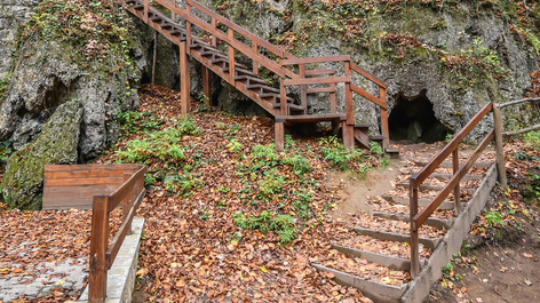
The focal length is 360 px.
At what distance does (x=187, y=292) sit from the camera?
4.09m

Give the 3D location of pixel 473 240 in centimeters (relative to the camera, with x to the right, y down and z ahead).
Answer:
(255, 110, 497)

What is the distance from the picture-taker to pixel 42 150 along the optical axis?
254 inches

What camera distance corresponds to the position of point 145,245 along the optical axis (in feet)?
16.0

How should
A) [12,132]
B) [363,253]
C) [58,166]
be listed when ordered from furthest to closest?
[12,132]
[58,166]
[363,253]

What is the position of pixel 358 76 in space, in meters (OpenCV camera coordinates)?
(2.04, -1.80, 8.59)

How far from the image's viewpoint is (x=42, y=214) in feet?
19.2

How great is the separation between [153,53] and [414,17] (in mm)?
7111

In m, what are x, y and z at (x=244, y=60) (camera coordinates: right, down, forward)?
(-0.71, -2.42, 9.34)

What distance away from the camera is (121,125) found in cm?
773

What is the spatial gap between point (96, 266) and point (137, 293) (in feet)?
4.53

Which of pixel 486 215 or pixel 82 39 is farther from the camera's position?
pixel 82 39

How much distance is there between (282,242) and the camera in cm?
500

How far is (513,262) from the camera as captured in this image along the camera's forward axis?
16.1 ft

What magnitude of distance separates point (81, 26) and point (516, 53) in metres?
10.7

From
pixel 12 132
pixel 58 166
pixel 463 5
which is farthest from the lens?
pixel 463 5

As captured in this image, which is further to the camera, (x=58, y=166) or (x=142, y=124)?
(x=142, y=124)

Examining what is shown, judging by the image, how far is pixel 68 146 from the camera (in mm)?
6611

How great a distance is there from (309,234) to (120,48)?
617cm

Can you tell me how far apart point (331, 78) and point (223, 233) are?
358 cm

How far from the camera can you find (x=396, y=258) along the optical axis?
444 cm

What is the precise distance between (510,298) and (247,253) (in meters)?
2.99

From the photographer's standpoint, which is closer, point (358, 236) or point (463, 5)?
point (358, 236)
